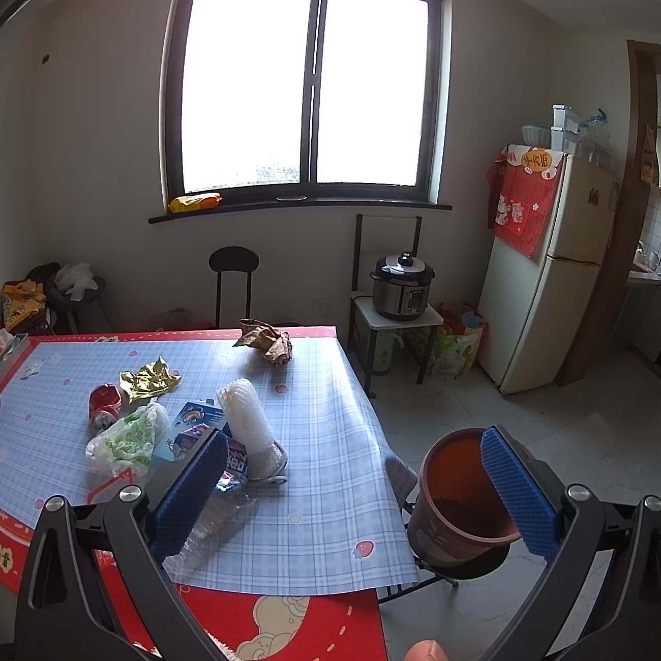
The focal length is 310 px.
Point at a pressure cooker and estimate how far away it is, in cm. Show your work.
Position in the image: (402, 278)
Endpoints: (391, 318), (408, 252)
Apparent size = √((408 - 391)² + (318 - 252)²) = 68 px
Real size ≈ 32.6 cm
Distance = focal length × real size / apparent size = 310 × 32.6 / 68 = 148.6 cm
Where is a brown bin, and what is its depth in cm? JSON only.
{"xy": [479, 521], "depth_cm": 59.5}
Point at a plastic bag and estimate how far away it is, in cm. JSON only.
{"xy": [125, 444], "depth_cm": 39.6}
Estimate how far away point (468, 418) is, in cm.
156.2
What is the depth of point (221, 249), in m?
1.291
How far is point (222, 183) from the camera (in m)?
1.376
